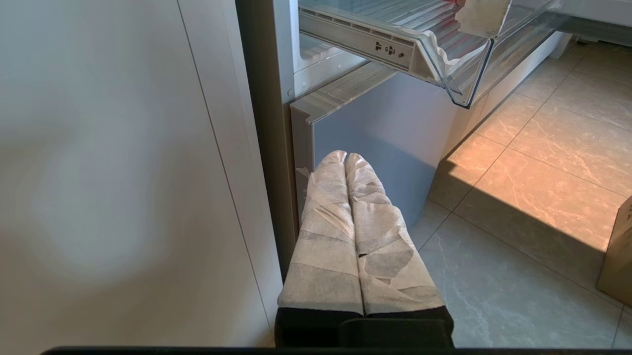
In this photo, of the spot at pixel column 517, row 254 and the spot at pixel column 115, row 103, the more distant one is the spot at pixel column 517, row 254.
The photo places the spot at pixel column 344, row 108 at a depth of forty-eight centimetres.
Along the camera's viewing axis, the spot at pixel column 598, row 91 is two hundred one centimetres out.
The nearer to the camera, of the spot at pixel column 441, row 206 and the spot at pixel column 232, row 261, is the spot at pixel column 232, row 261.
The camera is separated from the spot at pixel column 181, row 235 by forty-eight centimetres.
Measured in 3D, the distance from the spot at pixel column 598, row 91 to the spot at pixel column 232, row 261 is two hundred fifty centimetres.
